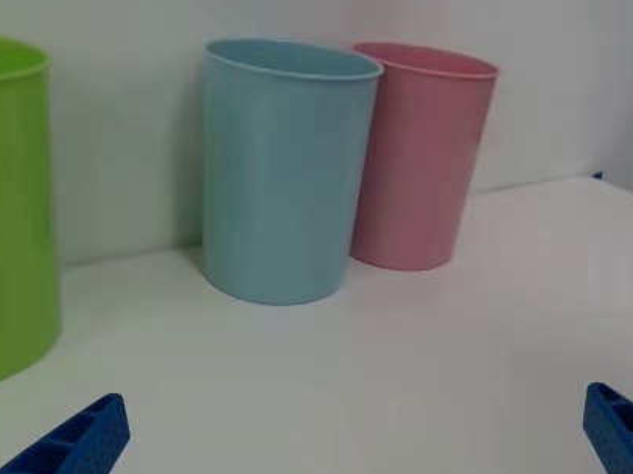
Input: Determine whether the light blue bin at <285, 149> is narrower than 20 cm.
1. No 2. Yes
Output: 2
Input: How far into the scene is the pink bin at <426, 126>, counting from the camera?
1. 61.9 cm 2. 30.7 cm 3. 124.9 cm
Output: 1
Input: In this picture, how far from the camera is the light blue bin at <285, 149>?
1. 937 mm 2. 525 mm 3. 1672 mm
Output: 2
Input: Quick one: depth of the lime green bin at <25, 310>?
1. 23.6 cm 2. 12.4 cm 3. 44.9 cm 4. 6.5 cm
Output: 3
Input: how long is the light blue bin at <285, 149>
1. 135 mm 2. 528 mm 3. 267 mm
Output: 3
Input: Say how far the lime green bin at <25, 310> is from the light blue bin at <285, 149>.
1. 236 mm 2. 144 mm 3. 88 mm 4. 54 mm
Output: 1
